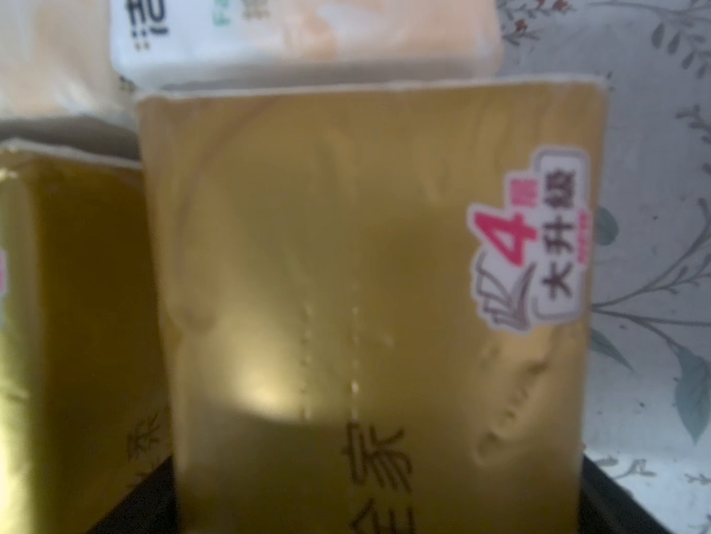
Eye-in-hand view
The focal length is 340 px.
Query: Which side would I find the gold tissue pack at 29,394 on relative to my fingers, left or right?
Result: left
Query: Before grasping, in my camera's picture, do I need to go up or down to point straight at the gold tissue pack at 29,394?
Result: up
